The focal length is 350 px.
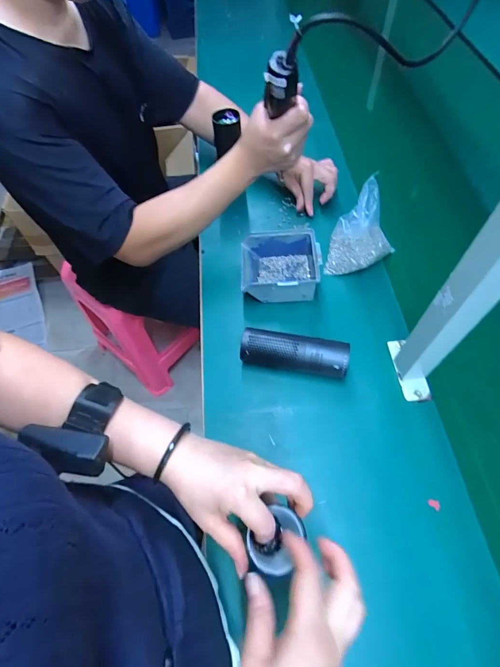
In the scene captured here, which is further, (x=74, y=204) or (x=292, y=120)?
(x=74, y=204)

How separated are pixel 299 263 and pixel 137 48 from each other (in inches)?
19.44

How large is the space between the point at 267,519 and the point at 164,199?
0.47 meters

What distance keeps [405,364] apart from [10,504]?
18.86 inches

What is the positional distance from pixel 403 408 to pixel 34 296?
1.59 metres

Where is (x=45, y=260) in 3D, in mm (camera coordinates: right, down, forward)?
(-920, -330, 1552)

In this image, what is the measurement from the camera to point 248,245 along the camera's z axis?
2.122 feet

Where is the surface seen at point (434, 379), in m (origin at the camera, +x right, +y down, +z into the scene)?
(0.276, 0.067, 0.521)

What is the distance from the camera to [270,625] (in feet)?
0.89

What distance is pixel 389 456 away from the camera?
1.624 ft

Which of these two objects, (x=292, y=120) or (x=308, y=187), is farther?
(x=308, y=187)

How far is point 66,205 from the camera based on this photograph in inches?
20.68

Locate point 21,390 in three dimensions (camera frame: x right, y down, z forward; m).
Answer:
(-0.199, 0.049, 0.304)

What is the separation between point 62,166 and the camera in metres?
0.49

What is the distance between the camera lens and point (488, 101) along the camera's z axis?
1385 mm

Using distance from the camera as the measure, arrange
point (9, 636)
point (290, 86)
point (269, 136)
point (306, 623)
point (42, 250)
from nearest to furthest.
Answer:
point (9, 636) → point (306, 623) → point (290, 86) → point (269, 136) → point (42, 250)

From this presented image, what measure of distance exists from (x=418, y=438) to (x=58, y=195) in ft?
2.08

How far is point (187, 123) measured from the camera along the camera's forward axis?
2.604 feet

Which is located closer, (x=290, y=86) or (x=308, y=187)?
(x=290, y=86)

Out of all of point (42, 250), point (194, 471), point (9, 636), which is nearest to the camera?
point (9, 636)

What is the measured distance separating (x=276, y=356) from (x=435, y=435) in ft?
0.83

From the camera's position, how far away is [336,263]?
2.089 feet

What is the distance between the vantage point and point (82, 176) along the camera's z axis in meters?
0.51
